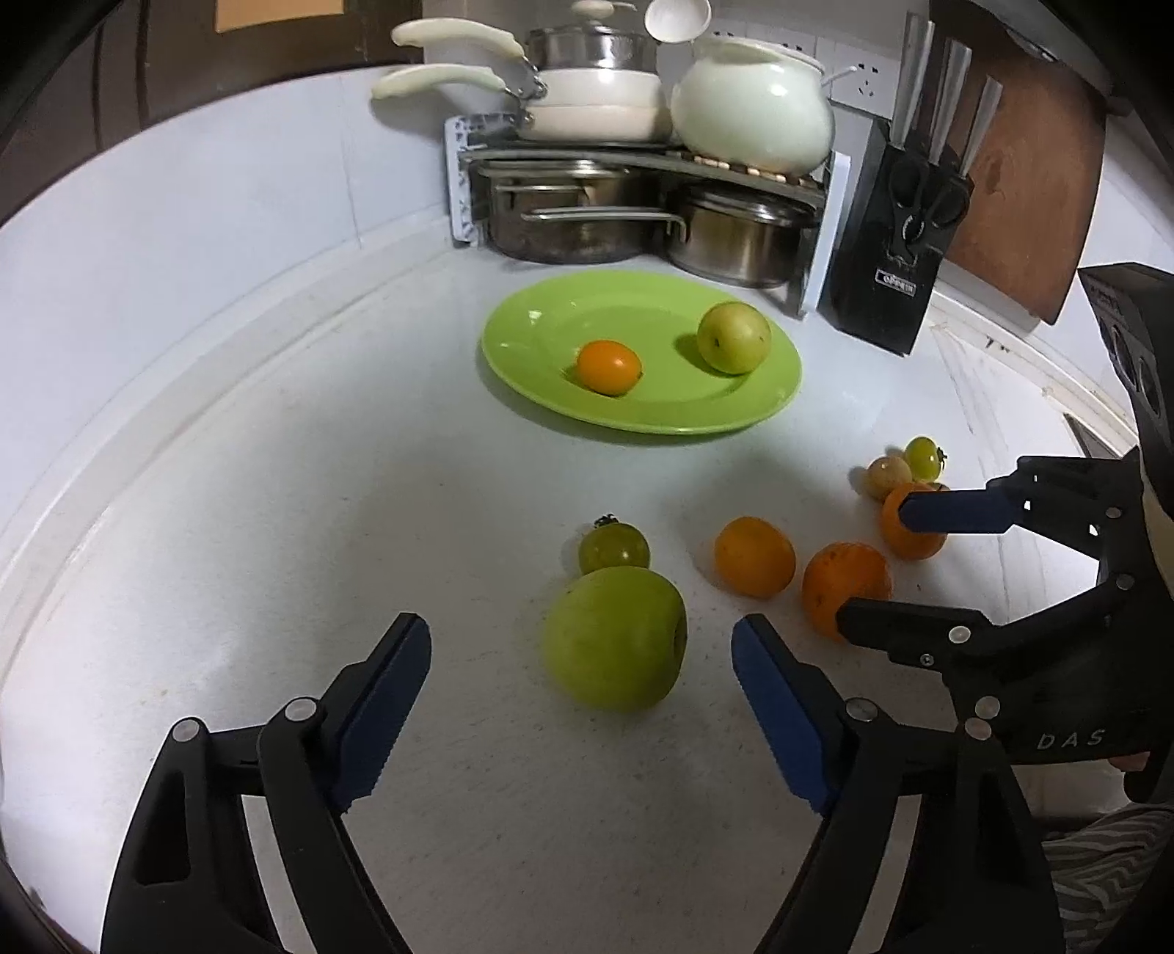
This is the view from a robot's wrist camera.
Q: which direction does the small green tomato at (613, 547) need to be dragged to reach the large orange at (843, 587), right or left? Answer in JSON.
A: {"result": "right"}
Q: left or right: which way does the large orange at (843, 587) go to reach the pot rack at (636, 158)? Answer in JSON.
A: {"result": "left"}
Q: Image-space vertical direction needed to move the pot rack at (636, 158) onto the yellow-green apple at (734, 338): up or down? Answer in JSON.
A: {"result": "down"}
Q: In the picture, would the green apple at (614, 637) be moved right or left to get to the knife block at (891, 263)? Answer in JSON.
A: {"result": "right"}
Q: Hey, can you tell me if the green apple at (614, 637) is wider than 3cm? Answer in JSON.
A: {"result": true}
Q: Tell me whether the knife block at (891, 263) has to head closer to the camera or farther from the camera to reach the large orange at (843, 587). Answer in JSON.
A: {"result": "closer"}
